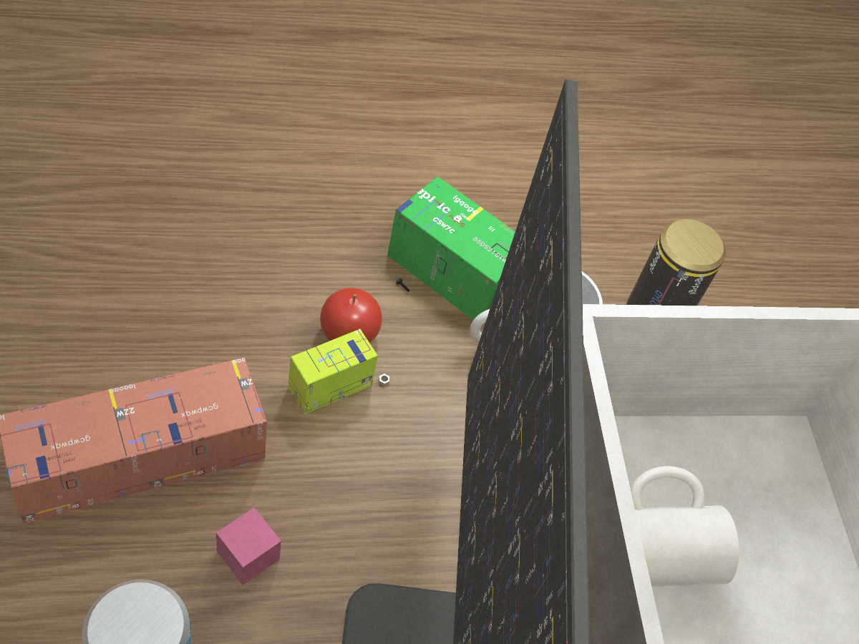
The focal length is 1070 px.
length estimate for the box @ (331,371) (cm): 8.9
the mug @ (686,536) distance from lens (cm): 90.9
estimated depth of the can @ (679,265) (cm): 102.6
